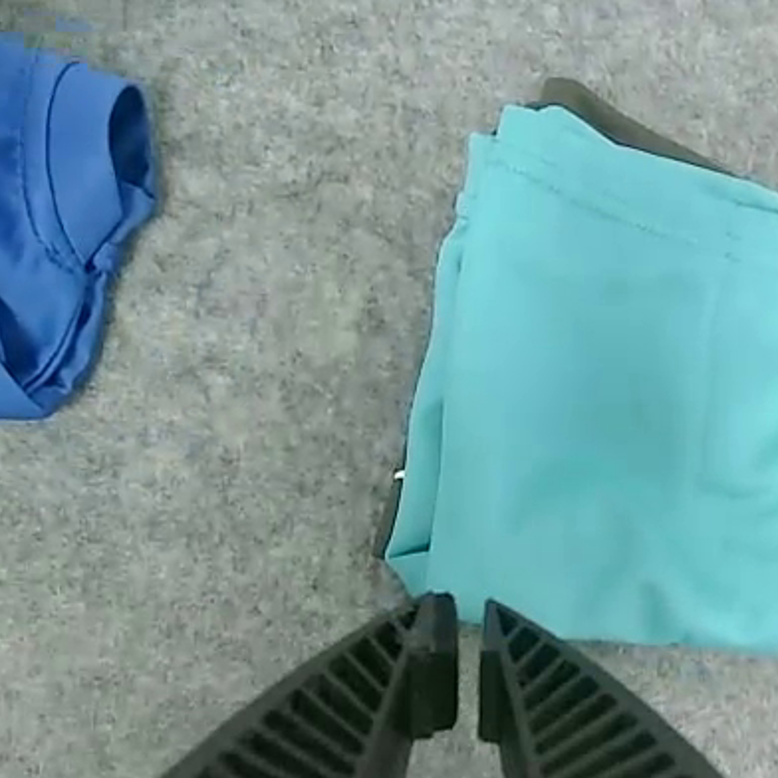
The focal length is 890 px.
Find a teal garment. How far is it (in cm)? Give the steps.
Position in the image: (616, 477)
Edge pixels: (599, 640), (686, 166)
Span in the image = √((686 - 599)² + (640 - 166)²) = 482 px
Physical span ≈ 16.2 cm
Depth = focal length × physical span / span in the image = 890 × 16.2 / 482 = 29.9 cm
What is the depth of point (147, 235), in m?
0.297
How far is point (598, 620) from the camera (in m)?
0.303
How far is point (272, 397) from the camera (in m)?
0.302
